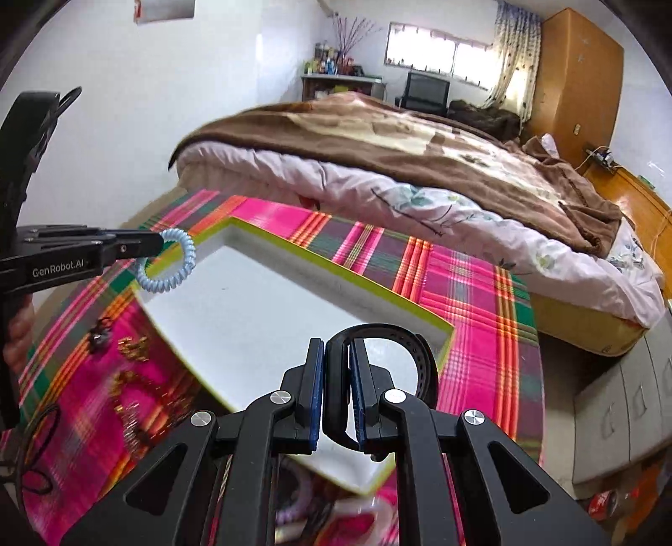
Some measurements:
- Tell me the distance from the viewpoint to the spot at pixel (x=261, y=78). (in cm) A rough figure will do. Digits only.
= 151
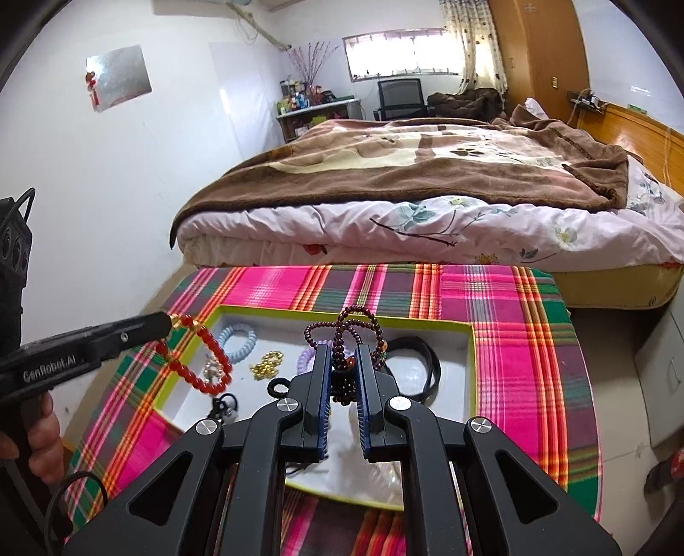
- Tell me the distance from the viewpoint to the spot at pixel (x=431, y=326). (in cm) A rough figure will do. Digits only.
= 22
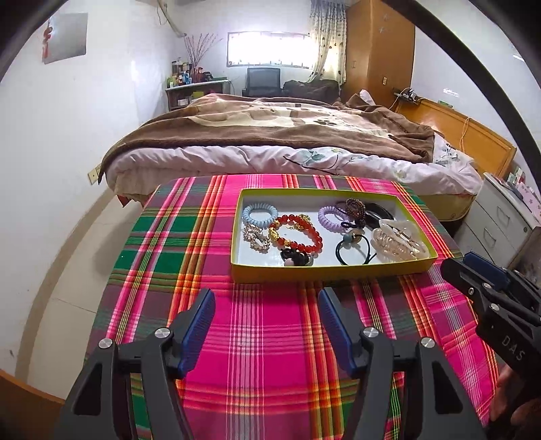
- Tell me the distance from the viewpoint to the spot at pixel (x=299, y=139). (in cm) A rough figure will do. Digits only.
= 74
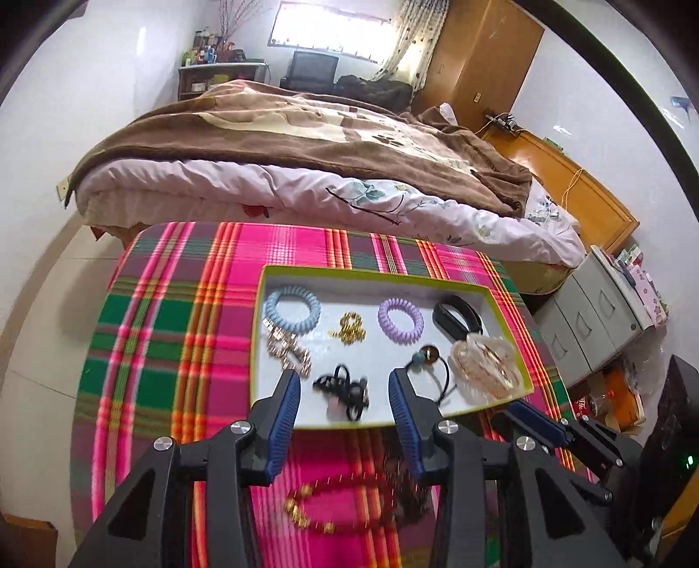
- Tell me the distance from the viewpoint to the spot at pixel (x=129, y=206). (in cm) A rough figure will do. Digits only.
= 45
